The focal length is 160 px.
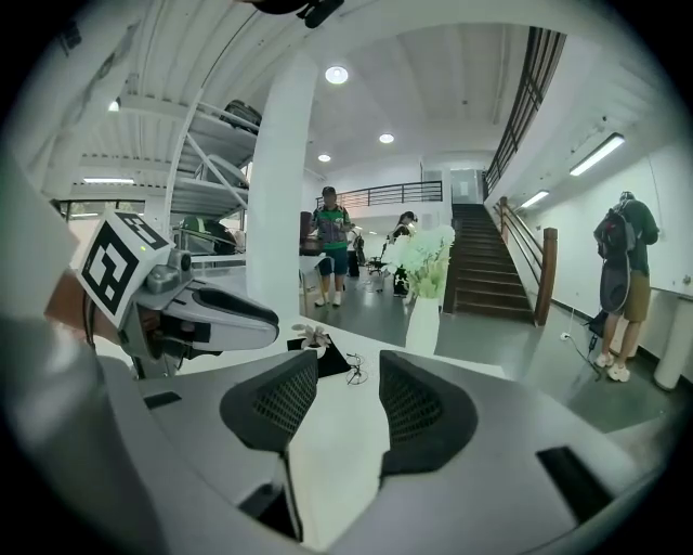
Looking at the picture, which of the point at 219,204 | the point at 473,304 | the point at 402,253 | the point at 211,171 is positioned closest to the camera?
the point at 402,253

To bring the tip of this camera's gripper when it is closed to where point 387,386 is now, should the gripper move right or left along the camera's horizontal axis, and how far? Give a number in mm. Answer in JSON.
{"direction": "right", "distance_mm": 31}

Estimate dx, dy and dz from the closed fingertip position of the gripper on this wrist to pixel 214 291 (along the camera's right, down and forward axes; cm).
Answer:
(-14.8, -3.1, 5.1)

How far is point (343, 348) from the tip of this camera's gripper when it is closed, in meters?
0.43

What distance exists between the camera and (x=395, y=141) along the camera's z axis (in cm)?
493.2

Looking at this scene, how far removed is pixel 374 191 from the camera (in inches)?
245.51

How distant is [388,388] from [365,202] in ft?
23.29

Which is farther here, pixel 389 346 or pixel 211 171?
pixel 211 171

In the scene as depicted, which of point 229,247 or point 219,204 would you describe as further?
point 219,204

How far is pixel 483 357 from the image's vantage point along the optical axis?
1078 millimetres

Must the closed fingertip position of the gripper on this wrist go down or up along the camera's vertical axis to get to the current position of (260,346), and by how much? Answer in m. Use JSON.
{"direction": "down", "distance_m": 0.027}

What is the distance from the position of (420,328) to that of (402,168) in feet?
22.81

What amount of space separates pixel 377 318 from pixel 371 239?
475.1 centimetres

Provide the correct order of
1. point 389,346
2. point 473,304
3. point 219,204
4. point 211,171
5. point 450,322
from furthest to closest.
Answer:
point 473,304 > point 450,322 > point 219,204 > point 211,171 > point 389,346

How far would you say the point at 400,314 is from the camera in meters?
2.17

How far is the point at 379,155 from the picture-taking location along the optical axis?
5.80 metres

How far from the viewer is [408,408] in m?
0.07

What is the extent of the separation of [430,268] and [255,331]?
12.10 inches

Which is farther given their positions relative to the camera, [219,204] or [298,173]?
[219,204]

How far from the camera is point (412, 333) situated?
359mm

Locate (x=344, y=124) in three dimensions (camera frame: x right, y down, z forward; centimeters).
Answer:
(-14.6, -505.8, 448.1)

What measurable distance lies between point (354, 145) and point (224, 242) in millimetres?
6643

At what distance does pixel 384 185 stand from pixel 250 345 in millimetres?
6989

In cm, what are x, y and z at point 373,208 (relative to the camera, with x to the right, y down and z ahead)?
(97.0, -256.8, 636.7)

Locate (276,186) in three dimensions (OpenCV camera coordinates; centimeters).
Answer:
(-41.1, -48.1, 82.4)

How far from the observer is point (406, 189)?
5.64 metres

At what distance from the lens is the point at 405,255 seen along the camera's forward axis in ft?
1.00
